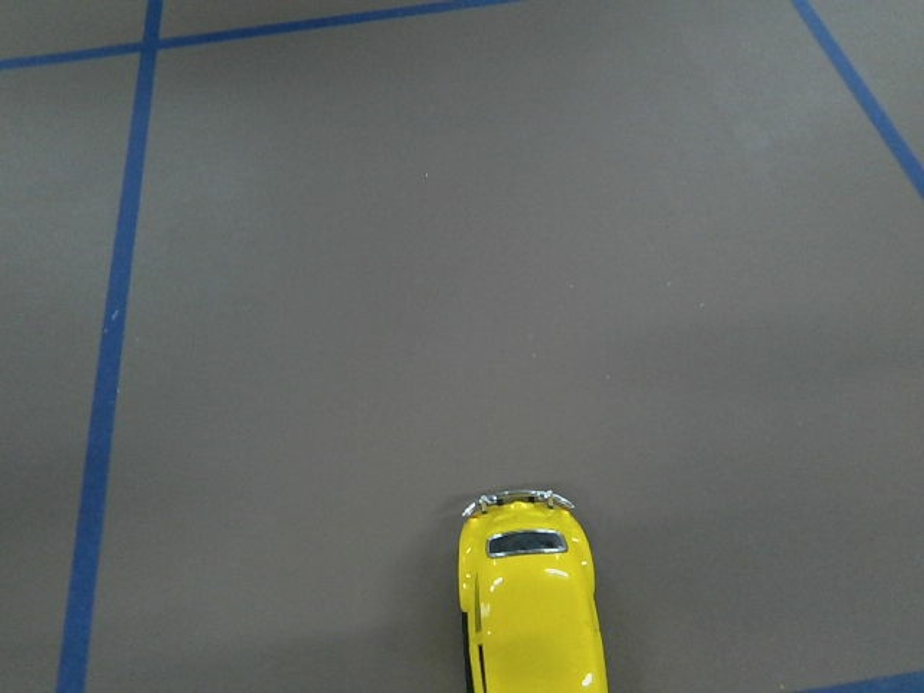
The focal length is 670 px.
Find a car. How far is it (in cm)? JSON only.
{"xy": [530, 624], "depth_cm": 21.8}
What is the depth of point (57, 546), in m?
0.254
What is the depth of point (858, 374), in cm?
28.0
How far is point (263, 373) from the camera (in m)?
0.286
